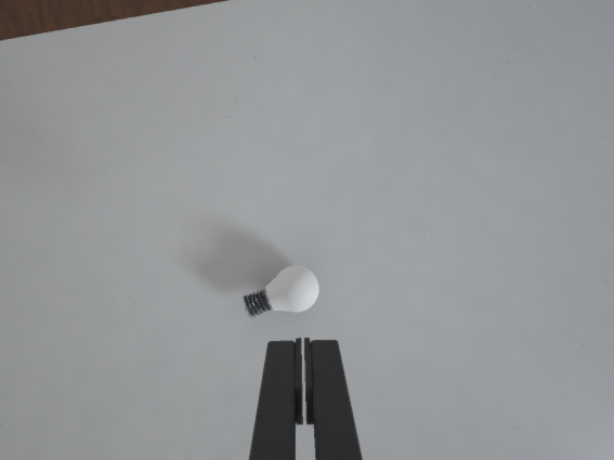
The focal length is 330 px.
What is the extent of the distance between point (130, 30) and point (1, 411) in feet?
0.676

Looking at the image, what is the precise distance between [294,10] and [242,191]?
0.348 feet

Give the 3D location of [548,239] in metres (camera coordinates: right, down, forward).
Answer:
(0.132, 0.005, 0.187)

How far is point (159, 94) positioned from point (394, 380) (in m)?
0.196

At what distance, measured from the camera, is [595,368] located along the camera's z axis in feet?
0.605

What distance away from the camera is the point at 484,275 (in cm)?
18.3

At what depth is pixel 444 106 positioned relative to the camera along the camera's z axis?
0.188 metres

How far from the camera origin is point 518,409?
180 mm

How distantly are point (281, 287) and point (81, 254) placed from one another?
0.346 feet

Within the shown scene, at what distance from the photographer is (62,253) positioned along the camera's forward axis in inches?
6.62

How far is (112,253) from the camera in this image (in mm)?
170

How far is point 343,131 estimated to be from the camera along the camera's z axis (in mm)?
183

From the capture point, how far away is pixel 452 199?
7.27 inches

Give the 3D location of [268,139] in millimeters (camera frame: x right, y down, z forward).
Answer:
(-21, -49, 179)
